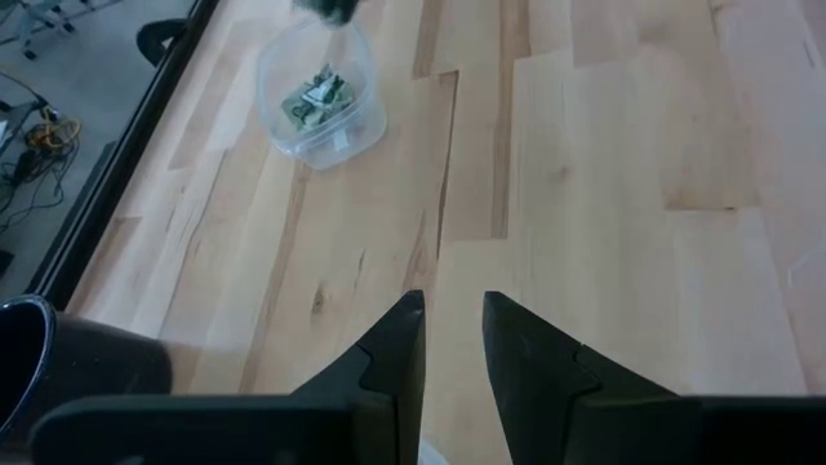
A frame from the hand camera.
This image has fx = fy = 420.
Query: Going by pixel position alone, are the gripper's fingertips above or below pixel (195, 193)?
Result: In the frame, the gripper's fingertips are below pixel (195, 193).
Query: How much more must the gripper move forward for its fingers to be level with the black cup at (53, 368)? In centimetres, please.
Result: 9.3 centimetres ahead.
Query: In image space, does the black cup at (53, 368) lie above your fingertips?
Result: No.
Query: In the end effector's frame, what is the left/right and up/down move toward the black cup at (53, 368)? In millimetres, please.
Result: Go 212 millimetres left and 92 millimetres down.
